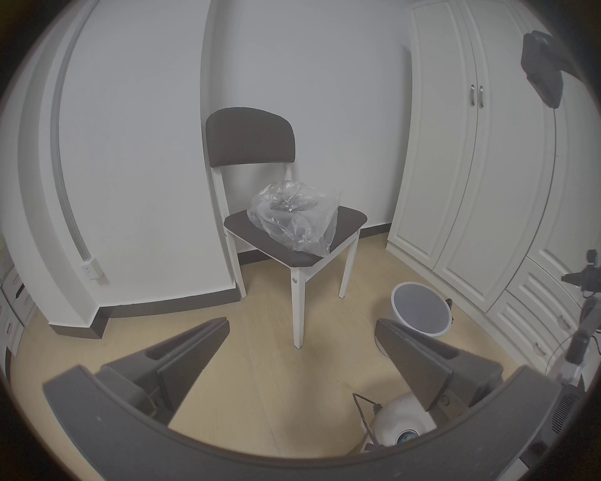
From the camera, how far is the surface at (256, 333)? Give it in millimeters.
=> 602 mm
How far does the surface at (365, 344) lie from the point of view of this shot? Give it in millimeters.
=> 554 mm
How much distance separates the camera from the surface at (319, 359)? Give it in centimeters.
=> 51.3 cm
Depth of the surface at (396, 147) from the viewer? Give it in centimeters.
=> 98.9 cm
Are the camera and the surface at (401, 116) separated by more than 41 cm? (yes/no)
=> Yes
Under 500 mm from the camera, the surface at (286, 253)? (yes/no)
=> Yes
